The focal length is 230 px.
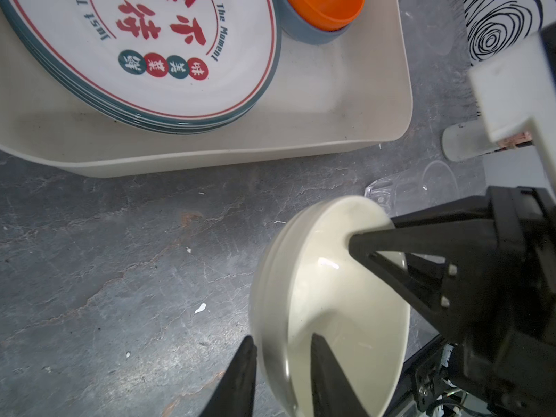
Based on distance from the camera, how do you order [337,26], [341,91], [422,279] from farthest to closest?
1. [341,91]
2. [337,26]
3. [422,279]

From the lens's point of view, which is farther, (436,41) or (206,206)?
(436,41)

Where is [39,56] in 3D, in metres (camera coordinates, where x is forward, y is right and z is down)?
(0.157, -0.153, -0.091)

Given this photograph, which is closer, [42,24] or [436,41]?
[42,24]

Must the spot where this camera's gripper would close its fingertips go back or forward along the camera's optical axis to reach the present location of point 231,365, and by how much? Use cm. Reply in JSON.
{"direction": "back", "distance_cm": 1.8}

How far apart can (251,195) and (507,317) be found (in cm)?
21.4

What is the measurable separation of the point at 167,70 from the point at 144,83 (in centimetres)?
2.2

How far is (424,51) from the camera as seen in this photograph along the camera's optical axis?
0.42 metres

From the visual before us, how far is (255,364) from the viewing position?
8.3 cm

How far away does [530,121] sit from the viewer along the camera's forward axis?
0.08 m

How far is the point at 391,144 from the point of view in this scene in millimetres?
371

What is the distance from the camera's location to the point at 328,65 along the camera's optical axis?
0.31 m

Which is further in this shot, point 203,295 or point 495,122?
point 203,295

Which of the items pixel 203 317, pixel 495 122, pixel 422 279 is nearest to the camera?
pixel 495 122

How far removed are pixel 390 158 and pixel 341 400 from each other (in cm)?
36.8

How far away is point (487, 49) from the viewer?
527mm

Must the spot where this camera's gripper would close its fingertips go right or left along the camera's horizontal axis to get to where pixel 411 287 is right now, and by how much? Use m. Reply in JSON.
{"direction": "right", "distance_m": 0.082}

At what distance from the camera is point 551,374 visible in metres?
0.09

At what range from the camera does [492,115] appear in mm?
89

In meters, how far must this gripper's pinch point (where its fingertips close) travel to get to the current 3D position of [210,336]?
0.17

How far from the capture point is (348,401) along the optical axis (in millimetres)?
60

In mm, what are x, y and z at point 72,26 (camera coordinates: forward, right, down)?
(171, -145, -120)

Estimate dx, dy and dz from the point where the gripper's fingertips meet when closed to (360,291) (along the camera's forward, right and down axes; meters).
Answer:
(0.074, 0.058, 0.004)

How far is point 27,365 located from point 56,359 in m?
0.02

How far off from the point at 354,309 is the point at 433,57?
498 millimetres

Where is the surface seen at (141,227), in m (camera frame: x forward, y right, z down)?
(0.210, -0.120, 0.016)

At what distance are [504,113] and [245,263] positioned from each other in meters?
0.22
